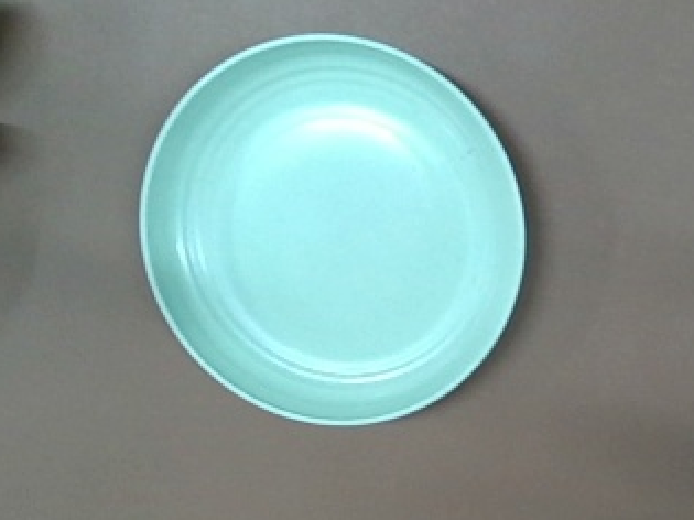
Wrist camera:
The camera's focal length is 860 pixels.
How far into the scene is the point at (x=569, y=36), counting from the camera? The depth is 41.9 centimetres.
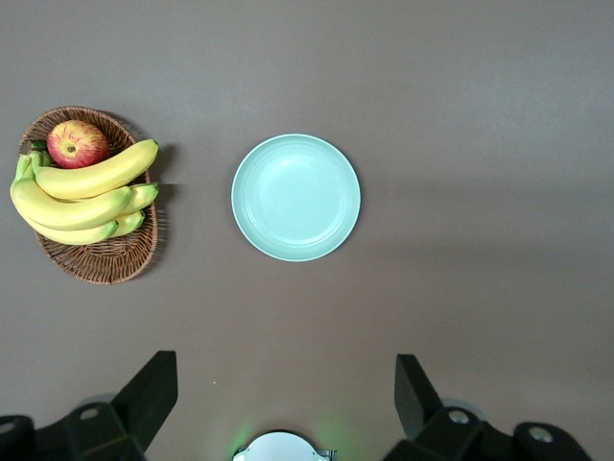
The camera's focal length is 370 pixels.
How far into the scene is the point at (x=268, y=405), counting from the camera? The depth is 69.8 centimetres.
